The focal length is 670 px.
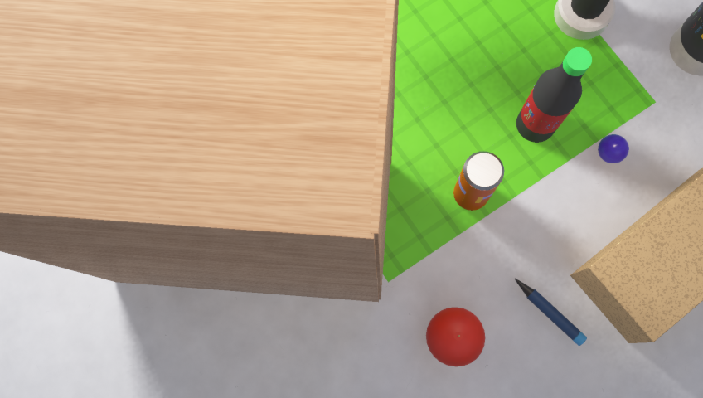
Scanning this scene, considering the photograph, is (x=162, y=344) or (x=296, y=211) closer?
(x=296, y=211)

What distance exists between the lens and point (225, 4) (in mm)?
480

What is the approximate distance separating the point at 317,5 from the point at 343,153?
112mm

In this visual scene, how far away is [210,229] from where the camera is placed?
45.1 centimetres

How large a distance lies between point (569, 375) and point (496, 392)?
10.4 centimetres

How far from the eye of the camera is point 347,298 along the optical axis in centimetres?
96.0

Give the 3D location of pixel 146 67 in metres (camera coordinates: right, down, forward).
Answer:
(-0.144, -0.092, 0.471)

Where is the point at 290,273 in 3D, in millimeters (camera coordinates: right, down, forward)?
(-62, 76, 683)

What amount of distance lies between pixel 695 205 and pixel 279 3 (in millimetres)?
673

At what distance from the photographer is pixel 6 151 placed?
46.2 cm

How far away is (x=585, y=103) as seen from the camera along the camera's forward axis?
102.6cm

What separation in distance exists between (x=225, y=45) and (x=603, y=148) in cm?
67.9

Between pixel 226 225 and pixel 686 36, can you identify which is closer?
pixel 226 225

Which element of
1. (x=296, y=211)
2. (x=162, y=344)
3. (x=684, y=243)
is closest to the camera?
(x=296, y=211)

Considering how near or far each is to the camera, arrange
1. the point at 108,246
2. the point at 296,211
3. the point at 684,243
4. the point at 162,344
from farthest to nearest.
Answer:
the point at 162,344 → the point at 684,243 → the point at 108,246 → the point at 296,211

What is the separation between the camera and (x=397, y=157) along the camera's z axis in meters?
1.02

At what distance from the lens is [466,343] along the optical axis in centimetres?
88.4

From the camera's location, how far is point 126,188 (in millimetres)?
452

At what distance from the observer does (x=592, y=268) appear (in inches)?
34.63

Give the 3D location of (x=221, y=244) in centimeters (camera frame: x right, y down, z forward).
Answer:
(-10.0, 3.5, 51.6)

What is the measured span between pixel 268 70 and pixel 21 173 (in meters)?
0.18

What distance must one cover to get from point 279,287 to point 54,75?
450 mm

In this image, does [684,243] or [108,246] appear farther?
[684,243]
